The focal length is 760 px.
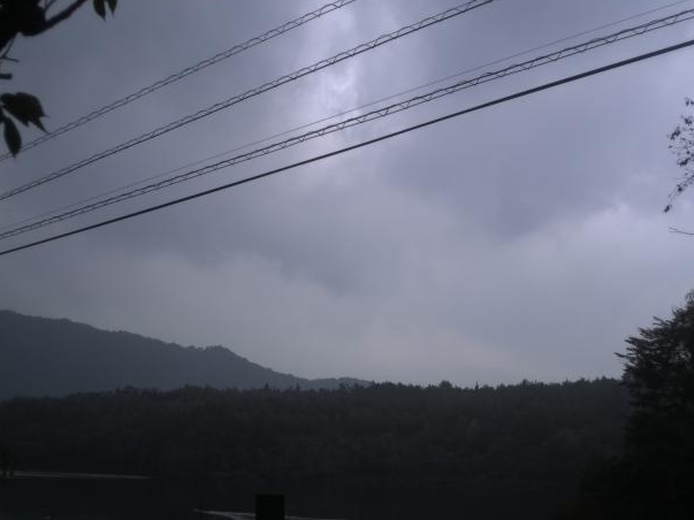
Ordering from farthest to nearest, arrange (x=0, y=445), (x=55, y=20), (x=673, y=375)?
(x=673, y=375) > (x=0, y=445) > (x=55, y=20)

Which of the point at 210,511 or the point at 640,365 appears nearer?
the point at 640,365

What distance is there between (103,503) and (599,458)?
168 feet

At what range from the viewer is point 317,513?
210 feet

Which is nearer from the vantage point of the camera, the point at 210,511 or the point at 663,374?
the point at 663,374

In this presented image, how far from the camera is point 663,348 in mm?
36004

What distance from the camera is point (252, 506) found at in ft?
230

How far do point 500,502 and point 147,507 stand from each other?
118 feet

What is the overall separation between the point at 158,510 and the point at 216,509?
550 centimetres

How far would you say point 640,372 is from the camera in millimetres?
36345

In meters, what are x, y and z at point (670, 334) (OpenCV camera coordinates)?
(15.26, 3.50, 35.88)

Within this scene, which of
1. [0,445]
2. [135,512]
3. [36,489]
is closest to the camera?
[0,445]

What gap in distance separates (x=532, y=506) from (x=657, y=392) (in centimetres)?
4186

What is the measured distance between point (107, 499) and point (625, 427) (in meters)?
55.4

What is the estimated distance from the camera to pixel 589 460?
34088mm

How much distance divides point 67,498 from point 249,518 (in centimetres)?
2898

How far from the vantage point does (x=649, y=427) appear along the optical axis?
95.1 feet

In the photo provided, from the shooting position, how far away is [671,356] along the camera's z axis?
3563cm

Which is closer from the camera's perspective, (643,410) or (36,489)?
(643,410)

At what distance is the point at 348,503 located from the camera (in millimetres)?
77626

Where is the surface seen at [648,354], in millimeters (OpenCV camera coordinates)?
(14477, 4558, 36502)

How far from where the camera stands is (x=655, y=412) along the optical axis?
32.9 metres

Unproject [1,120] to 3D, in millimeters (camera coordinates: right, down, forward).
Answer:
(-1414, -573, 3108)
